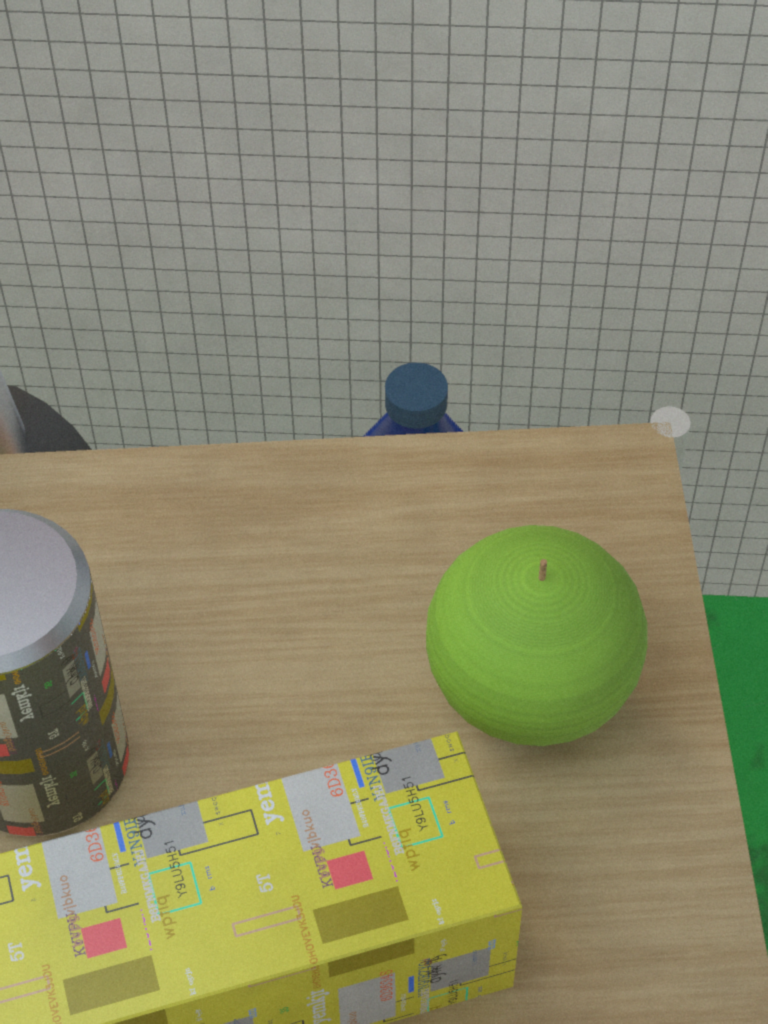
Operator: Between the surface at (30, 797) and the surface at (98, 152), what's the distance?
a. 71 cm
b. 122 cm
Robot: a. 71 cm
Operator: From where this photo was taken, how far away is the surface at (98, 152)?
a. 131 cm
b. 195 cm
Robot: a. 131 cm
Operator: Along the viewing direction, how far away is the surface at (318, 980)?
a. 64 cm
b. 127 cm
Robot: a. 64 cm
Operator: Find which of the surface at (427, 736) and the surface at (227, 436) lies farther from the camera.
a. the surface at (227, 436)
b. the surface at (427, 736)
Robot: a. the surface at (227, 436)
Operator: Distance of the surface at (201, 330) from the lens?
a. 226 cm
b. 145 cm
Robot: b. 145 cm
